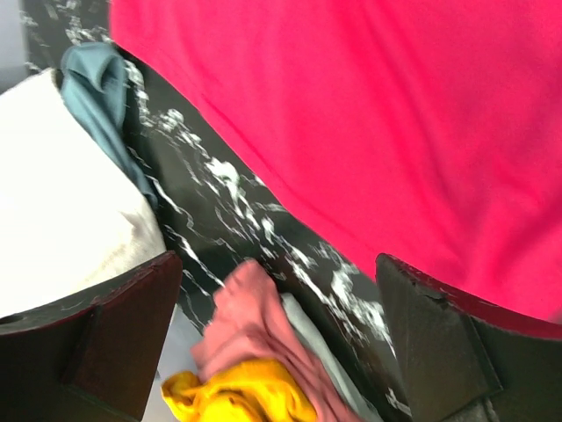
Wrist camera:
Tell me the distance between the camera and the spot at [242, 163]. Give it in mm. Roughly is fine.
about 287 millimetres

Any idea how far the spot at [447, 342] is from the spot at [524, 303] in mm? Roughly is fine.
about 128 millimetres

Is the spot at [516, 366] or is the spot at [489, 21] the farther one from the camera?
the spot at [489, 21]

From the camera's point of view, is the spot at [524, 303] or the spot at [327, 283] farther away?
the spot at [327, 283]

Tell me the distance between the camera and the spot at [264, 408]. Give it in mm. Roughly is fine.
about 276 millimetres

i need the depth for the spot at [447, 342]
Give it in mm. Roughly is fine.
about 86 millimetres

